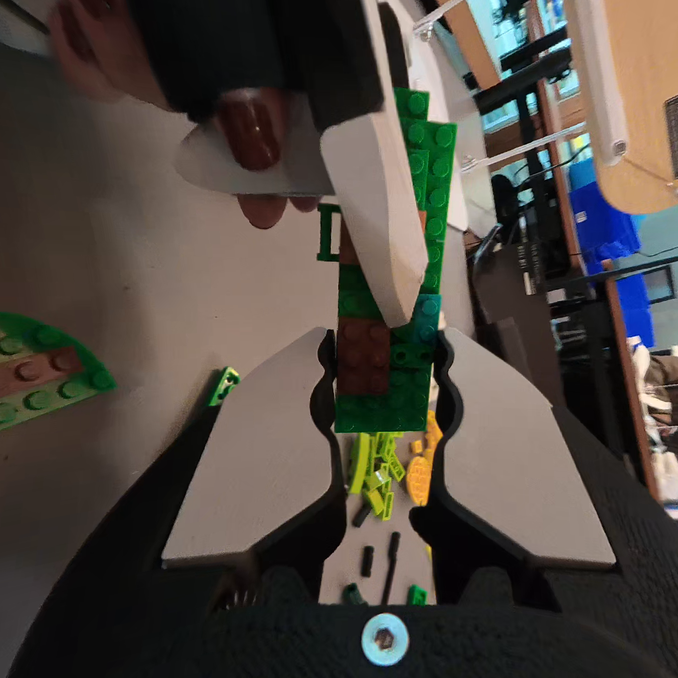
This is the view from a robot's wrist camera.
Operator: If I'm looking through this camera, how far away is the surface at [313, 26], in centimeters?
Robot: approximately 7.8 centimeters
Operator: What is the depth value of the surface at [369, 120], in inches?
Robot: approximately 3.3 inches
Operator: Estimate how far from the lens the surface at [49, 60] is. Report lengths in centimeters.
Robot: approximately 14.8 centimeters
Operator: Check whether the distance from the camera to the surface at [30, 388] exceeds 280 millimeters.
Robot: nope
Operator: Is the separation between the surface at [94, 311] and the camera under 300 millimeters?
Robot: yep
